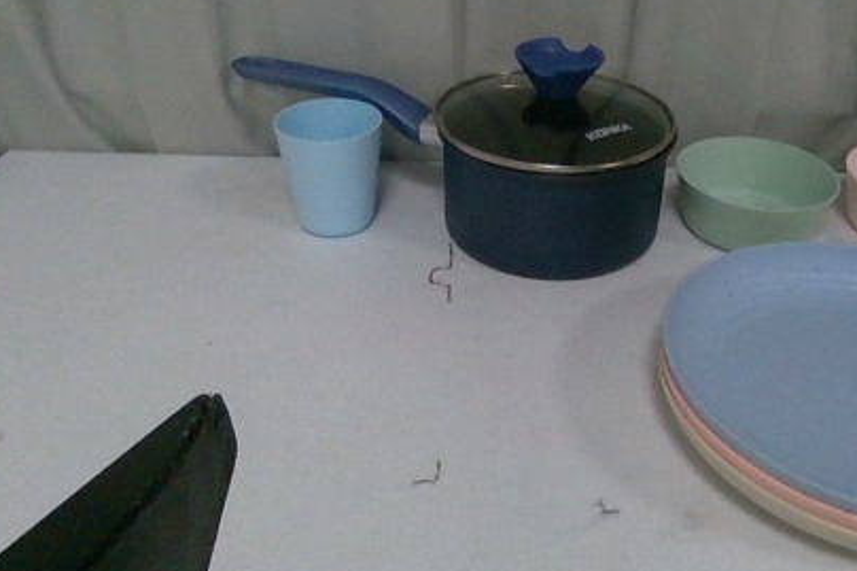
sideways move needed to align with the light blue round matte plate near (811, 351)? In mm, please. Use a full sentence. Answer: I need to move sideways to line up with the light blue round matte plate near (811, 351), and the move is 188 mm right.
Along the approach vector, what's the offset from the TCP to the light blue round matte plate near (811, 351)? In mm, please. Use a full sentence. Answer: To be level with the light blue round matte plate near (811, 351), the gripper must still advance 321 mm.
